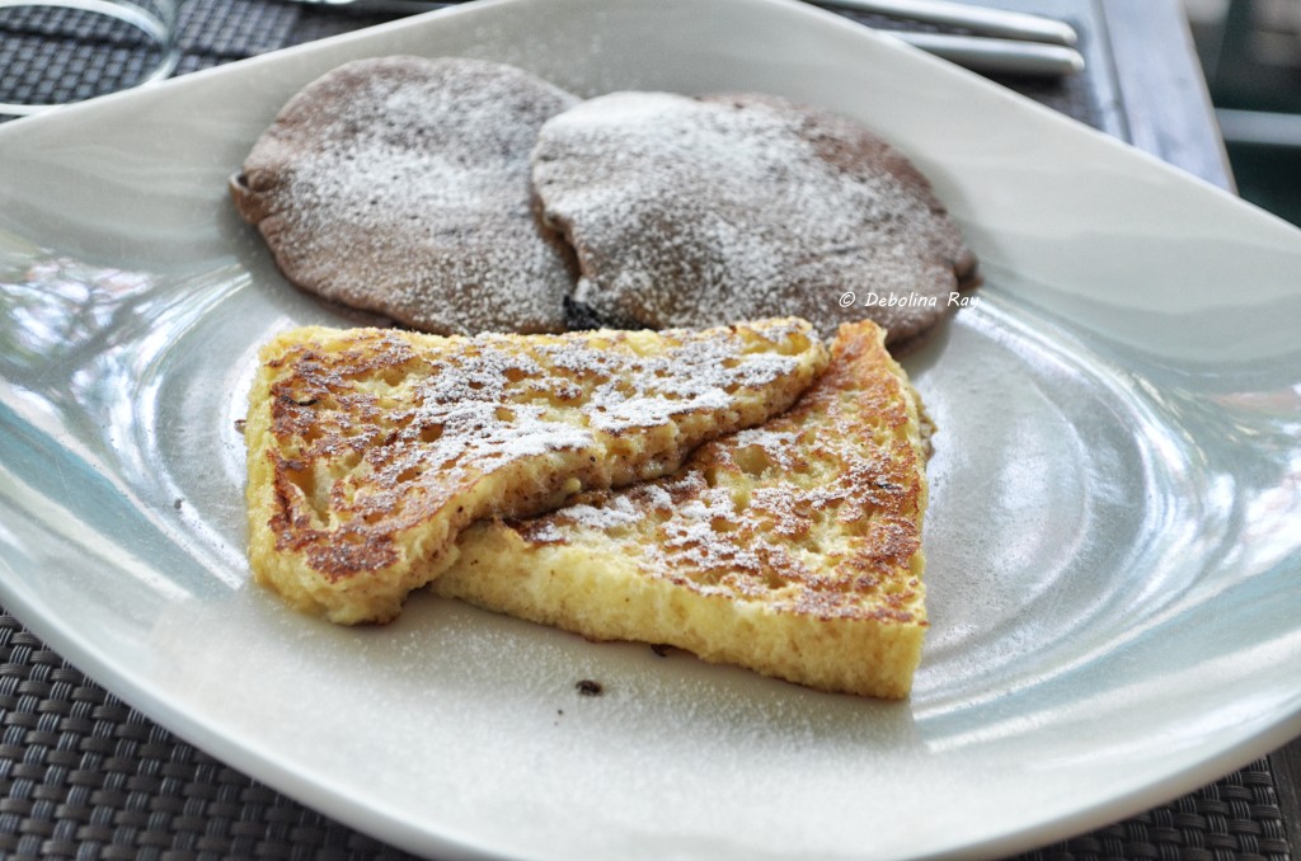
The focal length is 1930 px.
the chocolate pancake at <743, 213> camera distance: 16.9 inches
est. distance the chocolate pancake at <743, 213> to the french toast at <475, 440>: 4.1 inches
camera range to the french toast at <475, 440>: 13.9 inches
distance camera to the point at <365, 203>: 16.7 inches
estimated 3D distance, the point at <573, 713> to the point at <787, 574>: 1.8 inches
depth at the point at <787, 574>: 13.4 inches
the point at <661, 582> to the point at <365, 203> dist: 5.3 inches
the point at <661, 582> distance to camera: 13.2 inches
